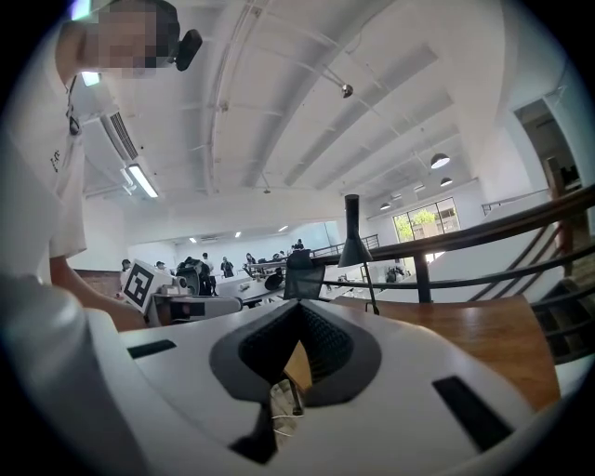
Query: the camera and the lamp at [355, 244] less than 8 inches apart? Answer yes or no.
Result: No.
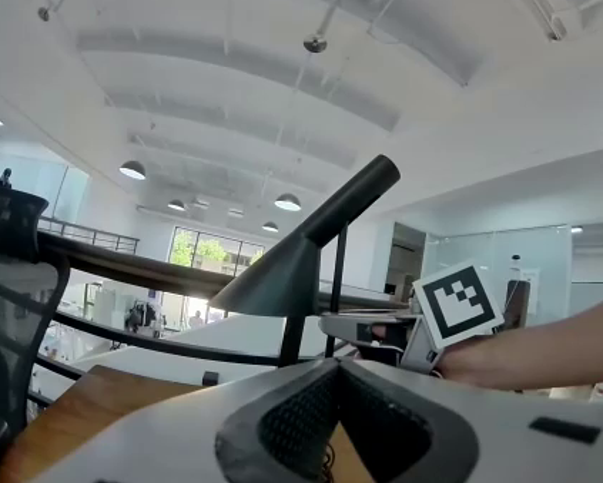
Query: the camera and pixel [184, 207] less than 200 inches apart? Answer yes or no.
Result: No.
